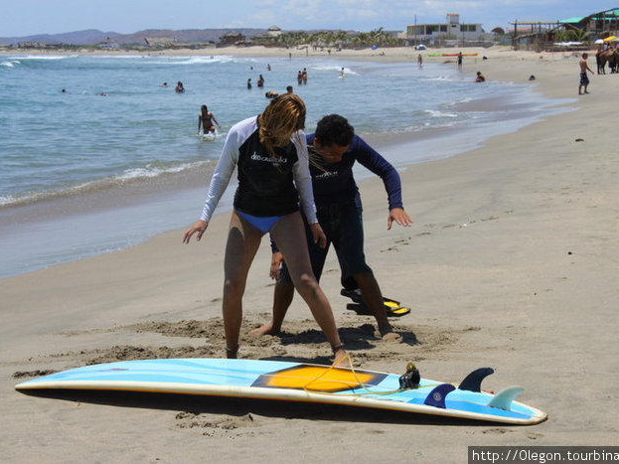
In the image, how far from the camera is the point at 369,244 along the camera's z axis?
853 cm

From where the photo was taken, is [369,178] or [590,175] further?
[369,178]

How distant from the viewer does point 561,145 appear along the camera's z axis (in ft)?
49.8

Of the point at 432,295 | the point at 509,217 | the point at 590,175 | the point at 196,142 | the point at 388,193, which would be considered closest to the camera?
the point at 388,193

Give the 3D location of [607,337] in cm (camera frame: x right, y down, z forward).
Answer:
(192, 68, 506)

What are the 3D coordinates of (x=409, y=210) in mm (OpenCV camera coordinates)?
(1343, -293, 10490)

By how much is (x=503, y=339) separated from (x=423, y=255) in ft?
8.51

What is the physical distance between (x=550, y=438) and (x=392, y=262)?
4134 millimetres

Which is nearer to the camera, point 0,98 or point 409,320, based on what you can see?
point 409,320

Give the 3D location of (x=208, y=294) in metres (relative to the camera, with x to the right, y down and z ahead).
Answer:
(-0.92, 0.57, 7.05)

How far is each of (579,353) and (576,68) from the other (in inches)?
1886

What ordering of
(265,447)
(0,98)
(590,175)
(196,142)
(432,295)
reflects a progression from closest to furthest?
(265,447), (432,295), (590,175), (196,142), (0,98)

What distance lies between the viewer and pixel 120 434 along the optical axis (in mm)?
3910

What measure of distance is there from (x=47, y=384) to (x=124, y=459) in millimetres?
1224

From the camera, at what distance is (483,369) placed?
4.11 metres

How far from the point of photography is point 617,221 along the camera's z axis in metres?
8.19

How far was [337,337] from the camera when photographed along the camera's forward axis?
473cm

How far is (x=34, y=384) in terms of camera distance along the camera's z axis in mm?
4586

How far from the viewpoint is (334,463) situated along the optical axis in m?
3.40

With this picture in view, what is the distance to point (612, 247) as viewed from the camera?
7.22 m

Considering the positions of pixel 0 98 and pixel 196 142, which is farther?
pixel 0 98

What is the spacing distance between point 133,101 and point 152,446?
37418mm

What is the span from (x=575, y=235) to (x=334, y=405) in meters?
4.43
